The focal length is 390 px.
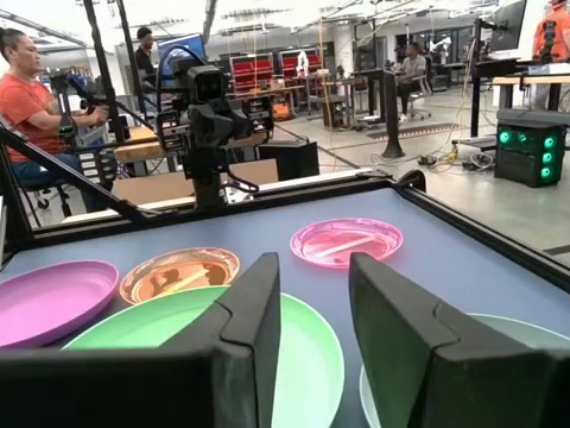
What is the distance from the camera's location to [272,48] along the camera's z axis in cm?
458.9

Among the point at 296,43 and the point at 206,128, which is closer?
the point at 206,128

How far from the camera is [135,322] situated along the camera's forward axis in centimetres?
39.1

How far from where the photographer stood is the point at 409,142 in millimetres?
4434

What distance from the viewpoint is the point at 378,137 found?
4.612 meters

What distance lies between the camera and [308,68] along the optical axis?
4.764 m

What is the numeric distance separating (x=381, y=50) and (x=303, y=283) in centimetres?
501.5

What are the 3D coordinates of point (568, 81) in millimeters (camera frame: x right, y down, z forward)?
(1866, -873, 2550)

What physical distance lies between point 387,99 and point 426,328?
4.184 metres

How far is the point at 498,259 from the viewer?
19.32 inches

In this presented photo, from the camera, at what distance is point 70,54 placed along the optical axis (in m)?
3.851

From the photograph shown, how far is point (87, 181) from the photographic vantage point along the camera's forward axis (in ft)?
2.481

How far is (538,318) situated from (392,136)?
3.840 m

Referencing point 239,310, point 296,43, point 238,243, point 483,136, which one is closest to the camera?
point 239,310

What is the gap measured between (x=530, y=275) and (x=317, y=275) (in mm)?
248

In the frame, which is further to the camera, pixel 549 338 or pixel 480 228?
pixel 480 228

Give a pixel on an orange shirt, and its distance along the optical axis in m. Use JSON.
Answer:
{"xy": [20, 102], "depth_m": 2.125}

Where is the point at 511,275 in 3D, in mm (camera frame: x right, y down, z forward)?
(264, 71, 452)
